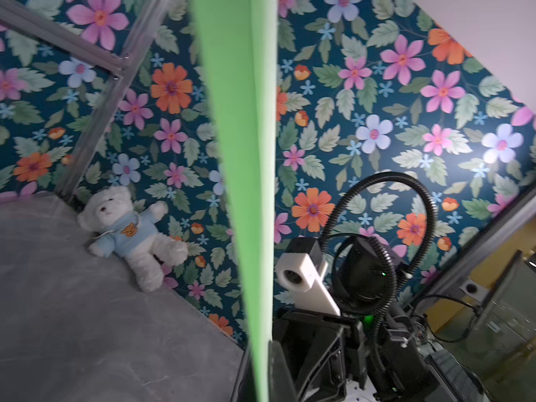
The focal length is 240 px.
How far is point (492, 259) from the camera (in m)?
0.64
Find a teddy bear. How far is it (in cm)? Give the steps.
Pixel: (129, 236)
Edge pixels: (89, 199), (178, 264)
Apparent span = sqrt((178 - 89)^2 + (264 - 199)^2) = 110 px
Actual span: about 30.1 cm
Distance = focal length * actual span / apparent span = 240 * 30.1 / 110 = 65.7 cm
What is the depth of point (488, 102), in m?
0.58
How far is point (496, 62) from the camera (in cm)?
56.5
